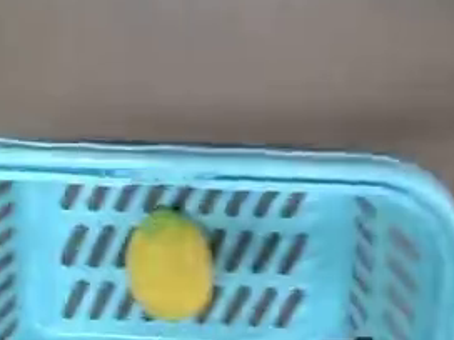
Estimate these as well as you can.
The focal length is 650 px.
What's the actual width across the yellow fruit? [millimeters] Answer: Looks like 64 mm.
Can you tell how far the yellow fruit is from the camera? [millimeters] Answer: 464 mm from the camera.
